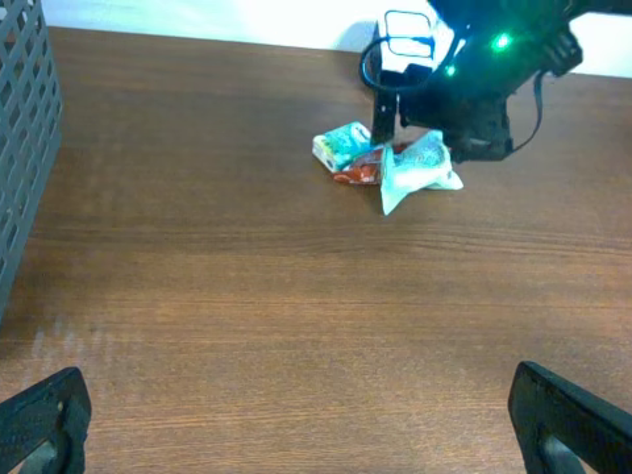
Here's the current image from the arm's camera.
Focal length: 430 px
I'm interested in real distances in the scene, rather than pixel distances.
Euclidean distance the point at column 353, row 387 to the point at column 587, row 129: 599 mm
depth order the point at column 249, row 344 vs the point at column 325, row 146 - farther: The point at column 325, row 146
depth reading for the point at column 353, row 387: 376 mm
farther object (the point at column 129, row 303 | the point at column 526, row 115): The point at column 526, row 115
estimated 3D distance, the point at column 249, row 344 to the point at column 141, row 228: 172 mm
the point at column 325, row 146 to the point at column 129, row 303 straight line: 290 mm
